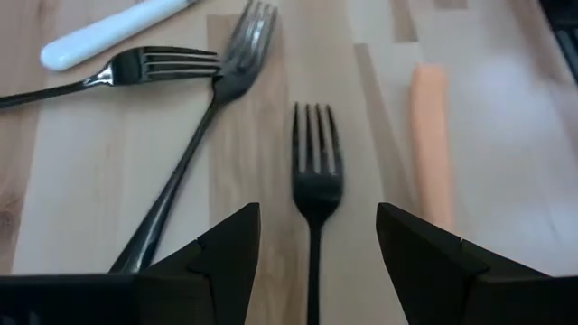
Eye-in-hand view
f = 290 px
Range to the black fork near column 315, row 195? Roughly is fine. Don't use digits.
fourteen centimetres
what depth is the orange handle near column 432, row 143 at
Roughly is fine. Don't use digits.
sixteen centimetres
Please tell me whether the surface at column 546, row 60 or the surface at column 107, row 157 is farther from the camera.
the surface at column 546, row 60
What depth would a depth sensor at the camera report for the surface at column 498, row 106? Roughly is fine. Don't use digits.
seventeen centimetres
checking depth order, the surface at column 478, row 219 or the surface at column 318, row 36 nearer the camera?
the surface at column 478, row 219
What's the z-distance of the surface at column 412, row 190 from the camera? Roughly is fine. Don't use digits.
fifteen centimetres
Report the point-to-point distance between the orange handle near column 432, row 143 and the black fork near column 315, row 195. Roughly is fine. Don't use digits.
seven centimetres
